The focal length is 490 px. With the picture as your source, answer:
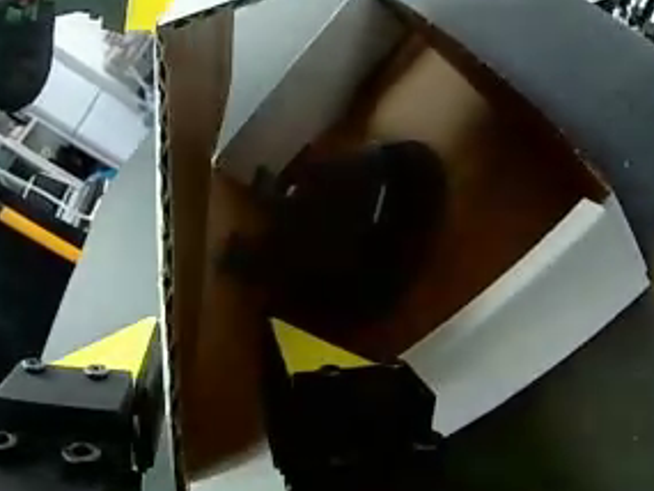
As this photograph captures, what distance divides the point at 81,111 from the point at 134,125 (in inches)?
22.92

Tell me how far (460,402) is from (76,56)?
5.112 metres

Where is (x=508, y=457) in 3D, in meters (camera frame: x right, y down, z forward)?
(0.049, 0.056, 0.112)

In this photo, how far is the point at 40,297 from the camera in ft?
3.354

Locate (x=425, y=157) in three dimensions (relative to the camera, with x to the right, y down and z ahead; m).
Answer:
(0.040, -0.034, 0.190)

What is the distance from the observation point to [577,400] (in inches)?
4.18

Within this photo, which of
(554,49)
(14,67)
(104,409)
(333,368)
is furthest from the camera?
(14,67)

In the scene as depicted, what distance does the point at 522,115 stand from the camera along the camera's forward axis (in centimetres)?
15.2

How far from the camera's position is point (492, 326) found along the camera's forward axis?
108 millimetres

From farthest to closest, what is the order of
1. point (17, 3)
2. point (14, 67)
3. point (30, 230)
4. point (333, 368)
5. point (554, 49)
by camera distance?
point (30, 230) → point (14, 67) → point (17, 3) → point (554, 49) → point (333, 368)

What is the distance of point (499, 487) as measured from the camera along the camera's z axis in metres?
0.109

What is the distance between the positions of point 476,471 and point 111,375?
0.310ft

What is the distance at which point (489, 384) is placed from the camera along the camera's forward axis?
11.7cm

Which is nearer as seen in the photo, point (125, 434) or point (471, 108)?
point (125, 434)

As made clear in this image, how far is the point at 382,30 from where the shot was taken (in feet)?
0.781

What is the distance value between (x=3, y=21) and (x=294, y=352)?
0.240 m

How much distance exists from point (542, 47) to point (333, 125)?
13.0 centimetres

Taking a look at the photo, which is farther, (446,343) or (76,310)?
(76,310)

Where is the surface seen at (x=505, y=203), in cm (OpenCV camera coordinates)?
(6.0, -1.1, 15.3)

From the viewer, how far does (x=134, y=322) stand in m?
0.366

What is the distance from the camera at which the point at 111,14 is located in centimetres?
19.3

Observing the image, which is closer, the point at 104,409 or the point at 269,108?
the point at 104,409

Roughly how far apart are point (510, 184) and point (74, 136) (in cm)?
425.1
